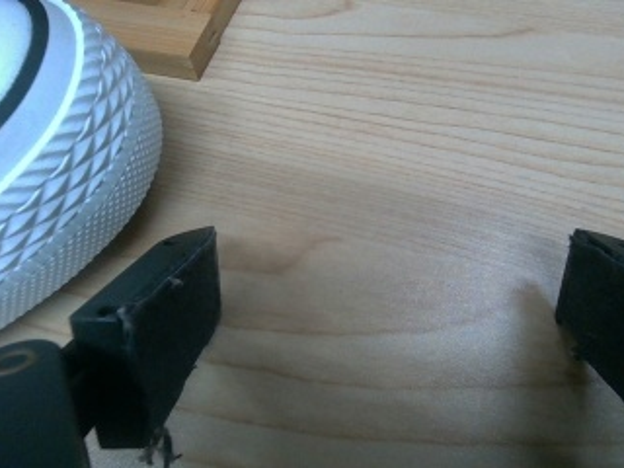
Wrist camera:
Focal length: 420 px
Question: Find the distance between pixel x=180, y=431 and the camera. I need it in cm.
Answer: 9.5 cm

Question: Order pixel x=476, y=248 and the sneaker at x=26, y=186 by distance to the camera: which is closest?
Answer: the sneaker at x=26, y=186

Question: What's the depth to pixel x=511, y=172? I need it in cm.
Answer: 11.7 cm

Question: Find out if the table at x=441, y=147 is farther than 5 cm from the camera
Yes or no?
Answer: yes

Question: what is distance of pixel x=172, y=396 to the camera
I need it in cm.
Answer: 7.5 cm

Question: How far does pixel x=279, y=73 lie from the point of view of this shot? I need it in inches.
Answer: 5.6 in

